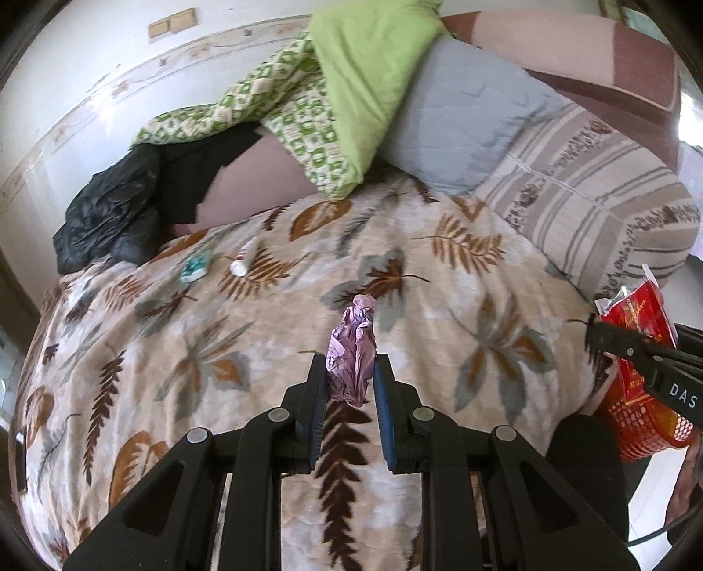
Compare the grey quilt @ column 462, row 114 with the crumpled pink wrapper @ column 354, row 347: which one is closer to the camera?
I'd say the crumpled pink wrapper.
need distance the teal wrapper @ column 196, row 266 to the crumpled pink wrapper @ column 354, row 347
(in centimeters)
About 43.7 cm apart.
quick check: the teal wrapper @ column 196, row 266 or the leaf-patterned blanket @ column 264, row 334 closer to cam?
It looks like the leaf-patterned blanket is nearer.
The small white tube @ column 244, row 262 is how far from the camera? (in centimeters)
Roughly 42.0 cm.
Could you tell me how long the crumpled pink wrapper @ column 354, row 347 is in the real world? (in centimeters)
Roughly 4.9 cm at its longest.
